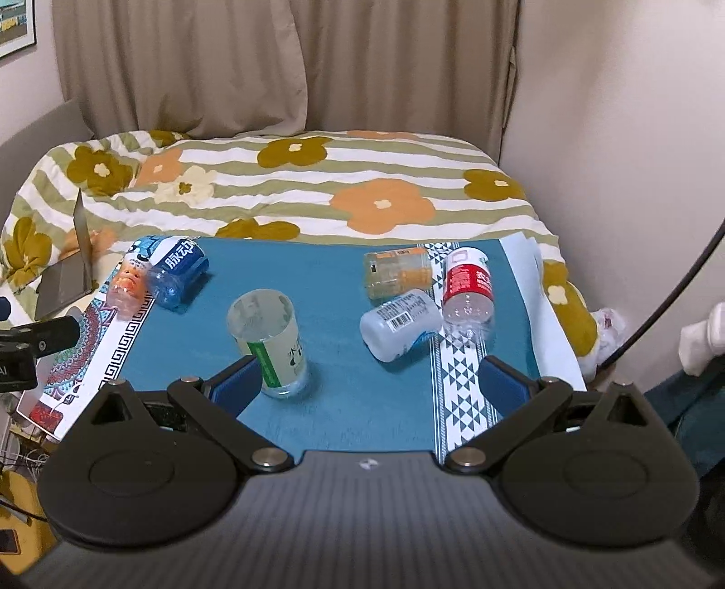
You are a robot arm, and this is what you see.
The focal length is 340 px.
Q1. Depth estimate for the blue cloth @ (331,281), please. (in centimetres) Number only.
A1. 46.2

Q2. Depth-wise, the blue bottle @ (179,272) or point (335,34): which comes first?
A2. blue bottle @ (179,272)

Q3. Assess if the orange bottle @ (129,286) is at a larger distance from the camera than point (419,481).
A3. Yep

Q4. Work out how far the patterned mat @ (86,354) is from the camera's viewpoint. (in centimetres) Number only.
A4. 34.3

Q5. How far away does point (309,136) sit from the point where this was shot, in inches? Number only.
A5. 48.6

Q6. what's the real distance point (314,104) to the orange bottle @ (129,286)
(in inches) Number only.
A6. 49.0

